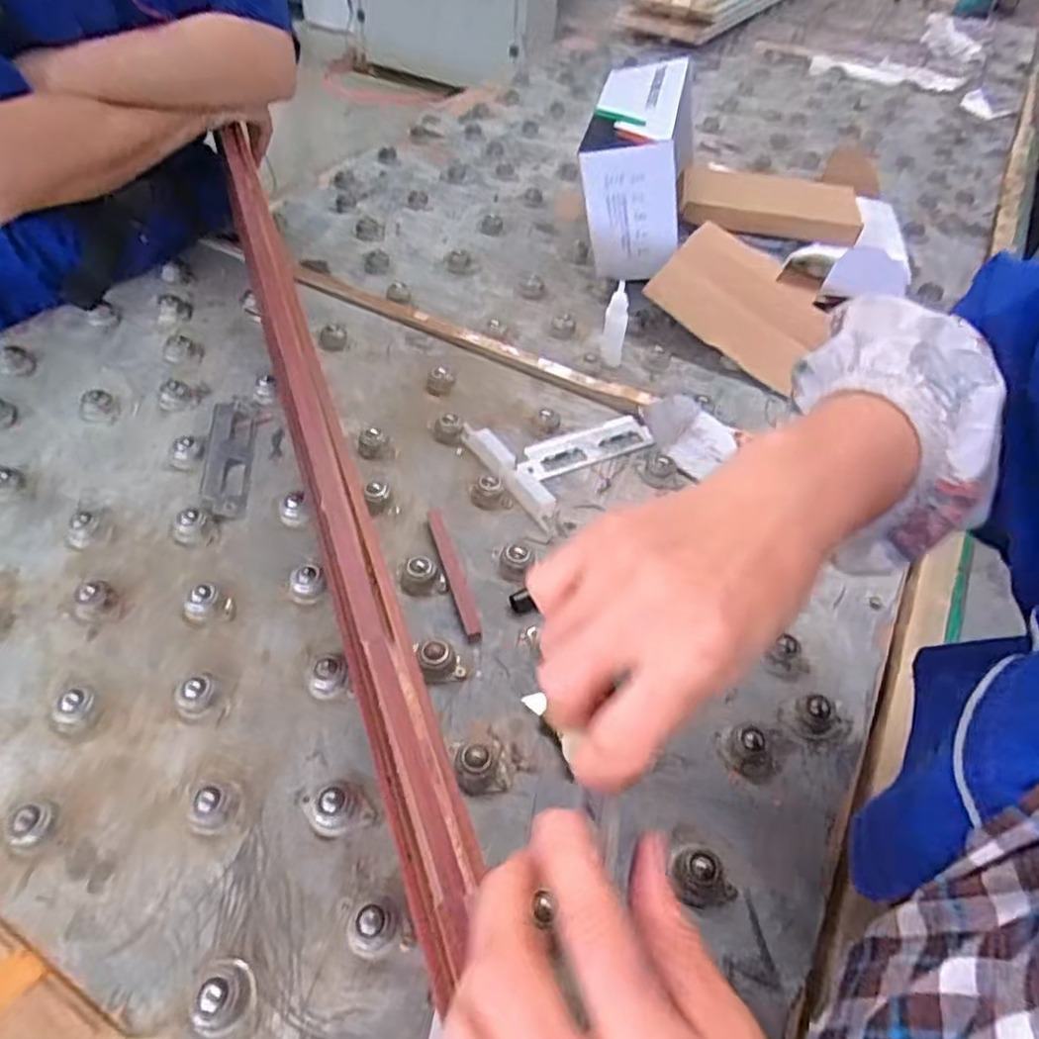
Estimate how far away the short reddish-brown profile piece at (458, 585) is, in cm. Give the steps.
Endpoints: (432, 511), (477, 643)
Actual size ≈ 10.6 cm
Apparent size = √((477 - 432)² + (643 - 511)²) = 139 px
Focal length ≈ 660 px
Depth = focal length × actual size / apparent size = 660 × 10.6 / 139 = 50.3 cm
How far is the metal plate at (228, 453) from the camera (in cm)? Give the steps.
Endpoints: (236, 402), (220, 518)
Actual size ≈ 10.2 cm
Apparent size = √((236 - 220)² + (518 - 402)²) = 117 px
Depth = focal length × actual size / apparent size = 660 × 10.2 / 117 = 57.5 cm
